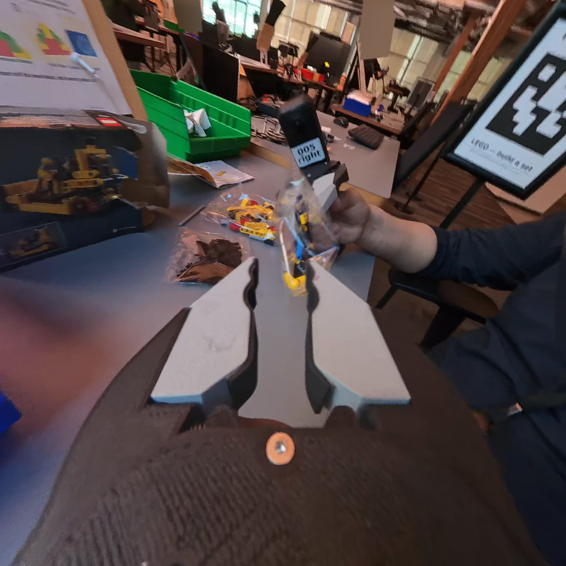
Judging by depth only, is pixel (x=185, y=353) nearer to the viewer than pixel (x=311, y=105)? Answer in JSON. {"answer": true}
Where along the depth axis is pixel (x=82, y=67), counting from the camera (centimetres)? Answer in JSON. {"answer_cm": 32.5}
Answer this for the image: pixel (x=327, y=146) closer to the camera than pixel (x=248, y=127)? Answer in JSON. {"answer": false}
How far off is pixel (x=411, y=390) from whoever took this picture (centimetres)? Answer in JSON. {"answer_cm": 6.5}
